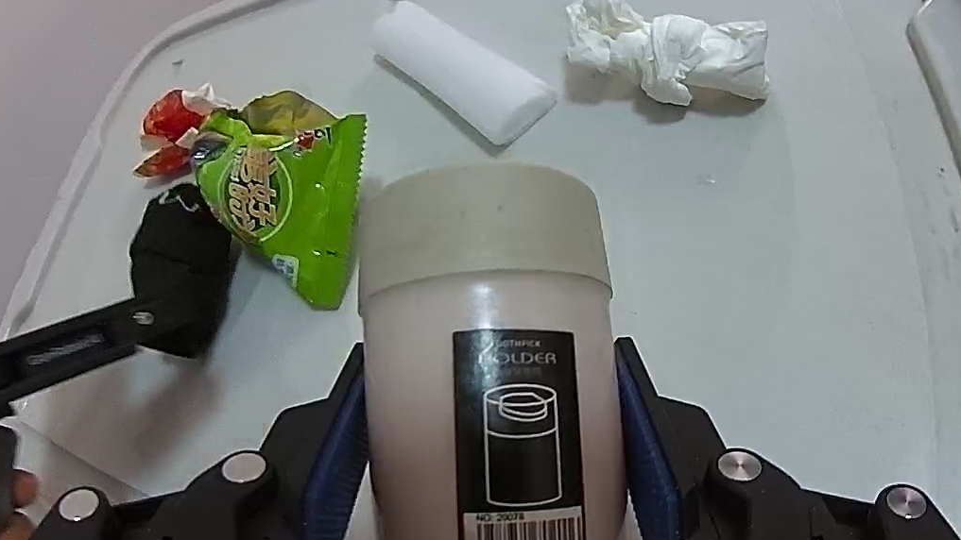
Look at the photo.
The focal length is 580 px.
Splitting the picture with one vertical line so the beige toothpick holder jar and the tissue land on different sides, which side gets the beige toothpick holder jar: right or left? left
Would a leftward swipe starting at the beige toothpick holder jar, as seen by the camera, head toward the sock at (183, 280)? yes
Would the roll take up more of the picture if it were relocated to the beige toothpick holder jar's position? yes
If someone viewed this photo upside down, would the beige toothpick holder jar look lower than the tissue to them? no
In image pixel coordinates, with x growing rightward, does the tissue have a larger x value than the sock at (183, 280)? yes
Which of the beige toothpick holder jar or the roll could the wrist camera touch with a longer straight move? the roll
